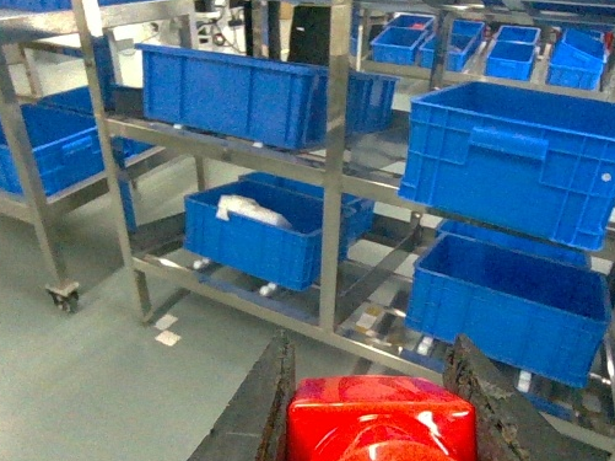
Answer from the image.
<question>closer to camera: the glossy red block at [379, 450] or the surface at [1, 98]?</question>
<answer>the glossy red block at [379, 450]</answer>
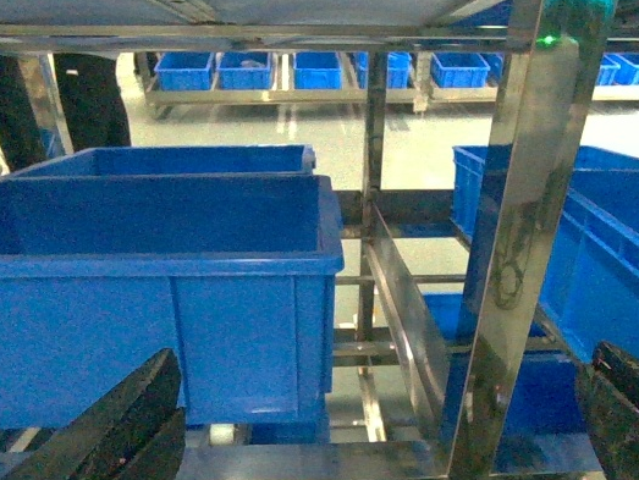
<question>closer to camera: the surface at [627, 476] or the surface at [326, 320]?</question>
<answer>the surface at [627, 476]</answer>
